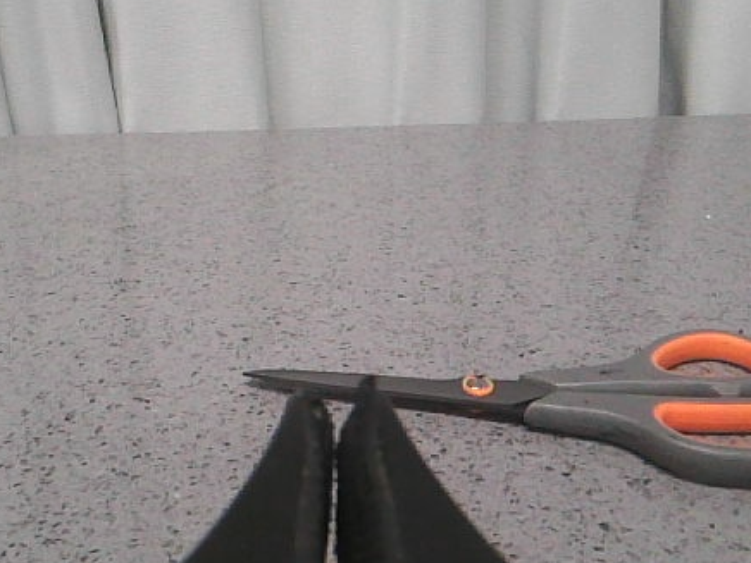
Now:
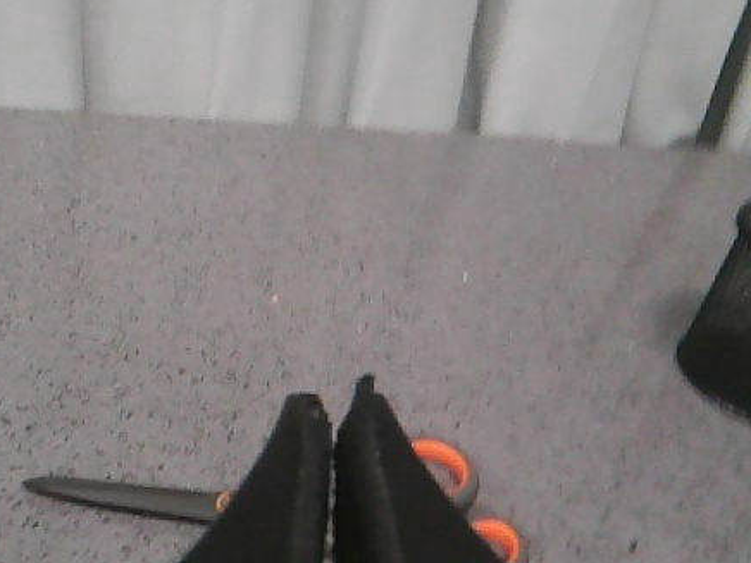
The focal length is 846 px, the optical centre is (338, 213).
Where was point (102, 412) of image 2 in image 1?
[320, 327]
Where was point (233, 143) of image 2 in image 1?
[422, 140]
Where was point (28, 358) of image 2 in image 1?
[238, 290]
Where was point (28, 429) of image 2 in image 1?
[245, 340]
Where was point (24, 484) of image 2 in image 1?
[246, 380]
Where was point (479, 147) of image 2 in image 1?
[692, 124]
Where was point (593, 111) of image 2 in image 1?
out of view
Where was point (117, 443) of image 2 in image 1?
[341, 349]
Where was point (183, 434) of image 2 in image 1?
[411, 342]
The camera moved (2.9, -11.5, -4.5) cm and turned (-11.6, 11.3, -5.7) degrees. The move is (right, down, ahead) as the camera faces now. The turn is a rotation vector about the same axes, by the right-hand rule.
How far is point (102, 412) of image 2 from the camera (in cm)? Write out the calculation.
Match in image 1: (320, 327)
Lens distortion: small
With the camera's turn undone = (320, 327) rotated by (11.6, -11.3, 5.7) degrees = (148, 144)
Disparity in y = 144 - 412 = -268 px
Pixels from centre = 144 - 213 = -69 px
Depth = (focal length * move down - pixels from centre * move ahead) / disparity = (846 * (-11.5) - (-69) * (-4.5)) / (-268) = (-9729 - 310.5) / (-268) = -10039.5 / (-268) = 37.5 cm
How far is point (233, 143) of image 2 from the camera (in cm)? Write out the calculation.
Match in image 1: (422, 140)
Lens distortion: small
With the camera's turn undone = (422, 140) rotated by (11.6, -11.3, 5.7) degrees = (270, -38)
Disparity in y = -38 - 143 = -181 px
Pixels from centre = -38 - 213 = -251 px
Depth = (focal length * move down - pixels from centre * move ahead) / disparity = (846 * (-11.5) - (-251) * (-4.5)) / (-181) = (-9729 - 1129.5) / (-181) = -10858.5 / (-181) = 60.0 cm
